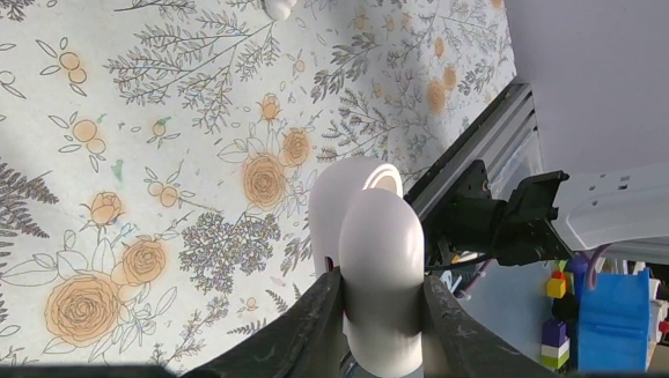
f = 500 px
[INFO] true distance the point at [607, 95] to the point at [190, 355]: 0.66 m
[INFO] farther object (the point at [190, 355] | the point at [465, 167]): The point at [465, 167]
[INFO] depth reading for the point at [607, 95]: 0.70 m
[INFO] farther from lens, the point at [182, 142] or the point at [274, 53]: The point at [274, 53]
